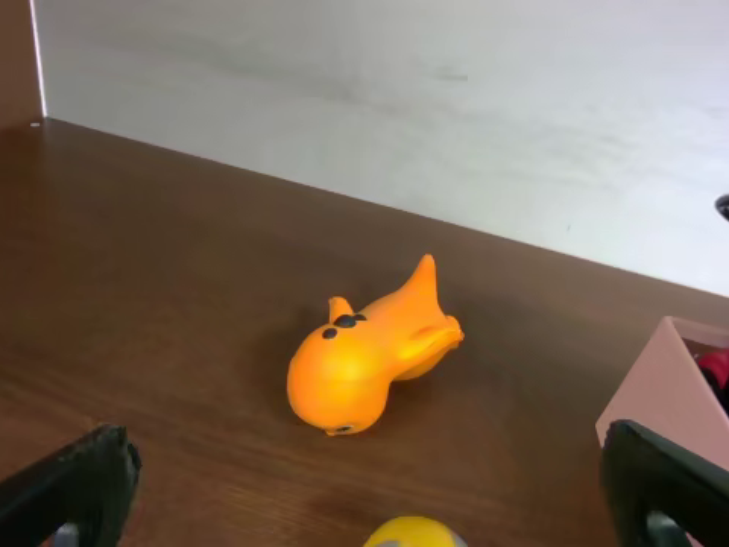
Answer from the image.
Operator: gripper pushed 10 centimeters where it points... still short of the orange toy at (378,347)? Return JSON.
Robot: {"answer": true}
